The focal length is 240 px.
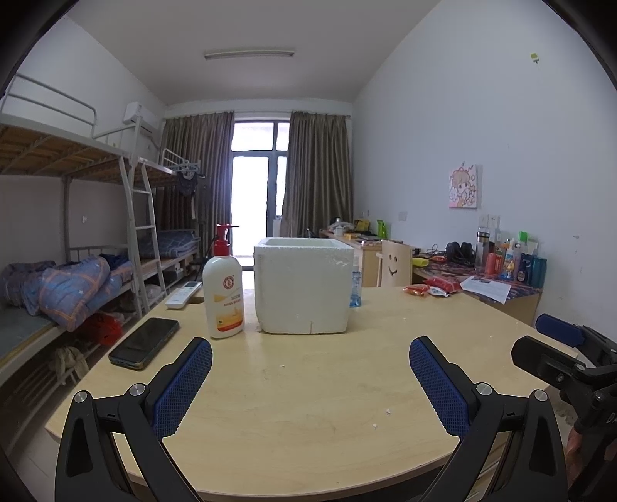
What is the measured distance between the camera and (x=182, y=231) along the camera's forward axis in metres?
3.354

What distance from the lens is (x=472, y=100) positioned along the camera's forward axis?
3.382ft

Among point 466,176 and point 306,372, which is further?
point 466,176

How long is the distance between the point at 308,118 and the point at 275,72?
3.502 feet

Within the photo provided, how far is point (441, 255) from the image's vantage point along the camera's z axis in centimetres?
136.3

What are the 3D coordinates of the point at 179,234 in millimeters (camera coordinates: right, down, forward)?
(-1980, -516, 3204)

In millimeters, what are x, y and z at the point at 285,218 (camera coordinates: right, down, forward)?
(-397, -810, 3775)

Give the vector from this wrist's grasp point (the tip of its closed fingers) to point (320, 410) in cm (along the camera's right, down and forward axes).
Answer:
(1.2, 13.2, 11.5)

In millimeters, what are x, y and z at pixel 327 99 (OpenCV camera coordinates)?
(305, -3022, 3451)

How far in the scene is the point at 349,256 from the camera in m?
0.408

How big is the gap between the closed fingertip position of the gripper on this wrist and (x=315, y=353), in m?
0.265

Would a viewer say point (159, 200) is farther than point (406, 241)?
Yes

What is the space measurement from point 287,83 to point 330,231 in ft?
8.292

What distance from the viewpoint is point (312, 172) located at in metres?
3.665

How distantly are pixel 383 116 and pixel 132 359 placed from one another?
322.9cm

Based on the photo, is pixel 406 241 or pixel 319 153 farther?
pixel 319 153

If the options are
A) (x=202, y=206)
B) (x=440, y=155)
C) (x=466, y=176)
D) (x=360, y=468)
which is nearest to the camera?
(x=360, y=468)

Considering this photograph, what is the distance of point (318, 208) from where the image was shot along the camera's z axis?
3788 millimetres

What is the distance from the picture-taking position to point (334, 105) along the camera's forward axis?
3498 millimetres

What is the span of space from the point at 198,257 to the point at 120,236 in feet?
4.462

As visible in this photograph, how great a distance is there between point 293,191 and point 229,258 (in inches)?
137.85

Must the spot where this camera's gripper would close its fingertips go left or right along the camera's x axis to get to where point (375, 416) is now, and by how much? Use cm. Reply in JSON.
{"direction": "right", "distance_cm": 7.7}

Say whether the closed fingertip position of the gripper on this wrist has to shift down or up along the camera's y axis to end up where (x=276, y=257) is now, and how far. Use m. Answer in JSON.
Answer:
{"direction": "up", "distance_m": 0.053}

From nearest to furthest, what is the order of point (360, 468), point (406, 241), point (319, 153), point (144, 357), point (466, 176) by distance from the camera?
point (360, 468) < point (144, 357) < point (466, 176) < point (406, 241) < point (319, 153)

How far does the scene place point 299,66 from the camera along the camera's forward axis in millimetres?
2451

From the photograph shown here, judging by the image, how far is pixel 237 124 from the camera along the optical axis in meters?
3.471

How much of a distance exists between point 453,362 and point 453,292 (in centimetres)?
46.7
